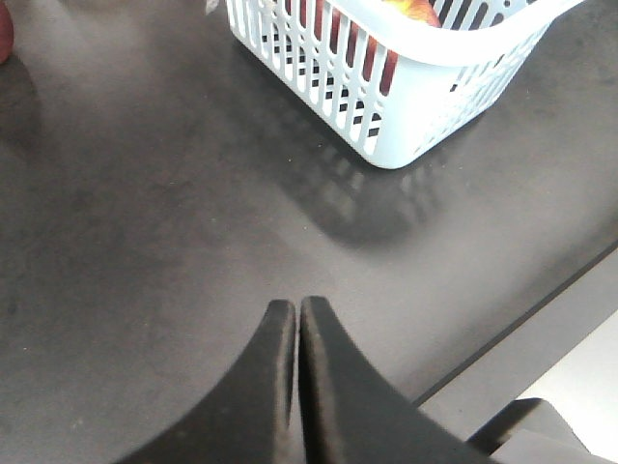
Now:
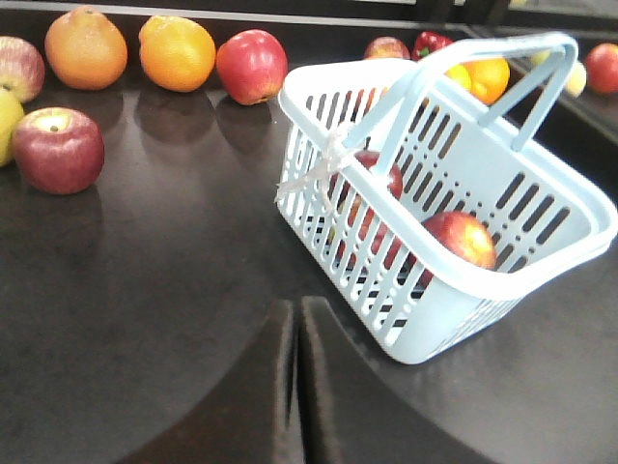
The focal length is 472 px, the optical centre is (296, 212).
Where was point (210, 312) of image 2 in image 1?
[178, 159]
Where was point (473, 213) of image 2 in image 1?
out of view
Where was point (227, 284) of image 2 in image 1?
[190, 127]
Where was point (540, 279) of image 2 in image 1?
[520, 27]
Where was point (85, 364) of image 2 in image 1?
[62, 235]
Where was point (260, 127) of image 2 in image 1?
out of view
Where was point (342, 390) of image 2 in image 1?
on the gripper
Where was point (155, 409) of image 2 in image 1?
[145, 260]
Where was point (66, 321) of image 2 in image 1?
[29, 198]
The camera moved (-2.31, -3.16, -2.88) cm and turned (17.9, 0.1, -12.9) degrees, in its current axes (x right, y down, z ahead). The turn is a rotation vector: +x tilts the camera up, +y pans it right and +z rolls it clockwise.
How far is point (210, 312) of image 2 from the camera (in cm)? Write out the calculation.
Match in image 1: (178, 159)
Lens distortion: small
Without the rotation = (178, 159) rotated by (-17.9, -0.1, 12.9) degrees = (175, 281)
Disparity in x = 175 - 210 = -35 px
Pixels from centre = 175 - 296 = -121 px
Depth = (focal length · move right - pixels from centre · move ahead) / disparity = (472 · (-2.31) - (-121) · (-2.88)) / (-35) = (-1090.32 - 348.48) / (-35) = -1438.8 / (-35) = 41.1 cm
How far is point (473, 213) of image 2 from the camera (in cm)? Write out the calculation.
Match in image 1: out of view, so can't triangulate
Estimated depth ≈ 50.0 cm
